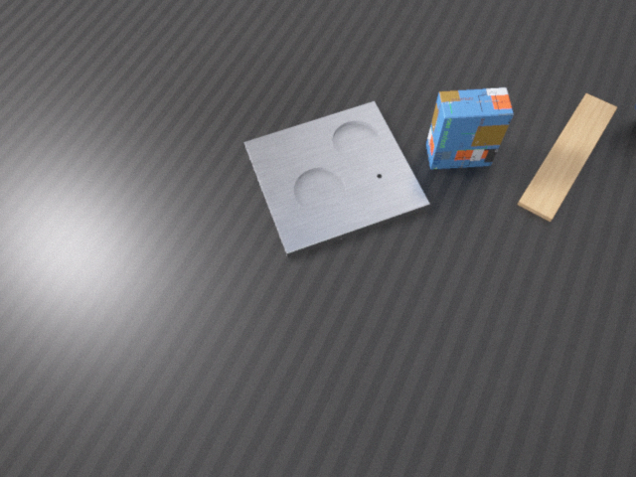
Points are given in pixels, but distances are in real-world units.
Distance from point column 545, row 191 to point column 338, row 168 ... 0.175m
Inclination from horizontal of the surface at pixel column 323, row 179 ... 0 degrees
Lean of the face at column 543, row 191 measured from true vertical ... 90 degrees
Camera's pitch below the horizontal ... 63 degrees
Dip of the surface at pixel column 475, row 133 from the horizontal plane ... 90 degrees
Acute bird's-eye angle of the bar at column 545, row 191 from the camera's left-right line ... 55 degrees
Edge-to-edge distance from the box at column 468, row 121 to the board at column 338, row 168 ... 0.019m
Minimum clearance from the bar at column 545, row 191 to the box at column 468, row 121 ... 0.036m
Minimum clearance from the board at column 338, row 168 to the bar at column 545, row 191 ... 0.075m
